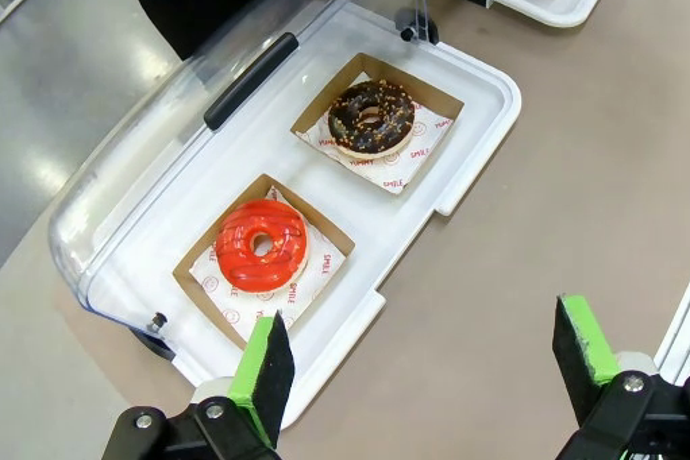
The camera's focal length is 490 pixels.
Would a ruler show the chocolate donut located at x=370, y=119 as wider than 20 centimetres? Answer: No.
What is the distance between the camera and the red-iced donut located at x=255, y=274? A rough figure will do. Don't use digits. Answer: Forty-four centimetres.
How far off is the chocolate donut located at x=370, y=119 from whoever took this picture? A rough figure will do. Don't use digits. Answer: Fifty-two centimetres.
